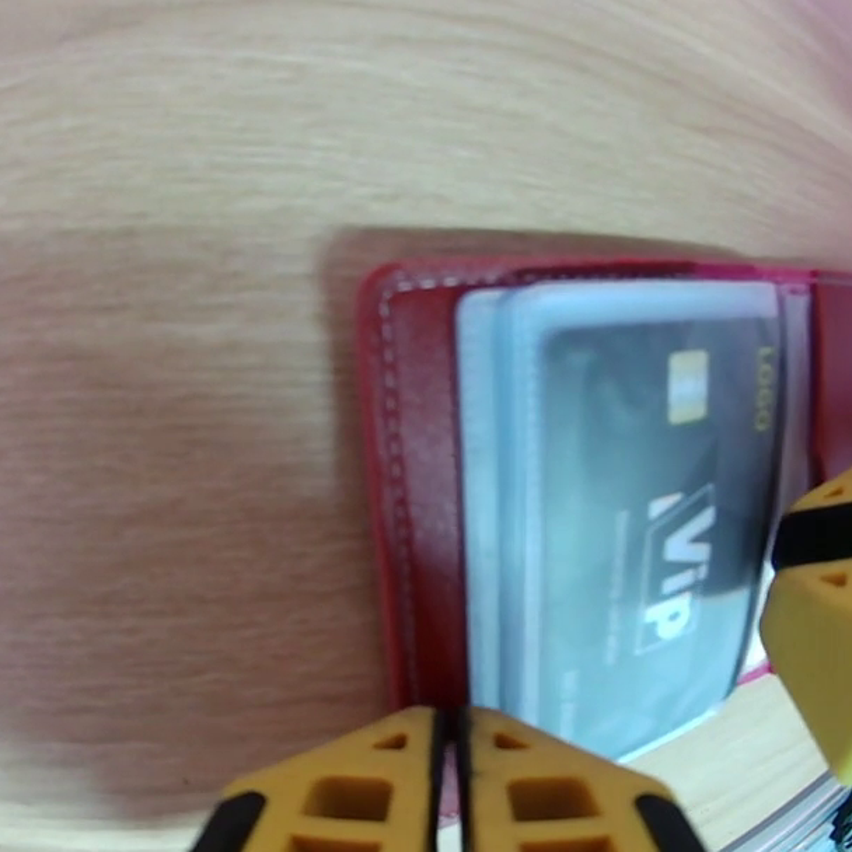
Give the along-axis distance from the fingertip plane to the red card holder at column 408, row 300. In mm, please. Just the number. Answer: 16
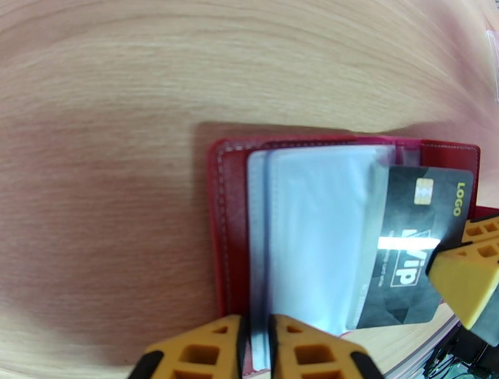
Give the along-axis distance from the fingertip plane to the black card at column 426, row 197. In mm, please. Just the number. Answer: 24
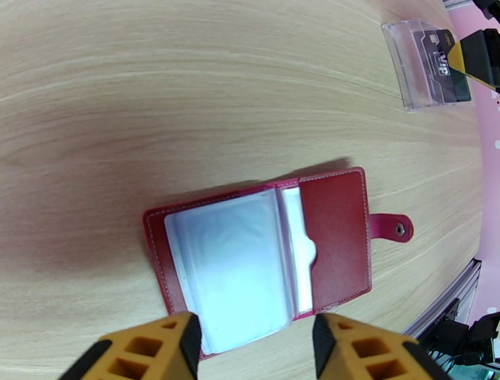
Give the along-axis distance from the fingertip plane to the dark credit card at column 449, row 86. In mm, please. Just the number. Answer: 178
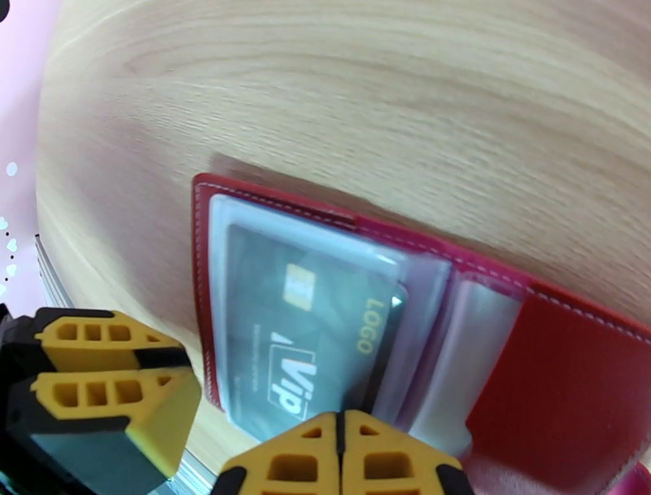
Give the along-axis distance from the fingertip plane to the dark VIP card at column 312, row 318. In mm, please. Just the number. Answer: 16
